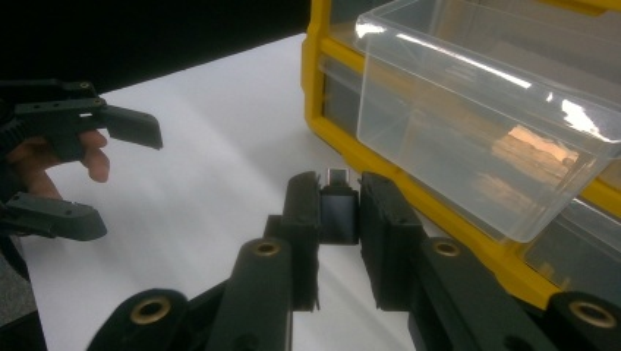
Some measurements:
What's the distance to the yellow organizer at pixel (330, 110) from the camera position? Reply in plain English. The depth is 37.0 centimetres.
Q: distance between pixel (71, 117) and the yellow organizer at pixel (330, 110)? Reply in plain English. 24.7 centimetres
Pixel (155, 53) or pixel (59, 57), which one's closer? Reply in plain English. Pixel (59, 57) is closest.
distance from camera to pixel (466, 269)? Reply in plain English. Around 6.4 centimetres.
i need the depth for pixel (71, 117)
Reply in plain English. Approximately 20.6 centimetres.
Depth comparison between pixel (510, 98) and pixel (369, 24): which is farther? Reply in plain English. Pixel (369, 24) is further away.
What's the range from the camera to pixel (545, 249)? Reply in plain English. I'd estimate 23.2 centimetres.
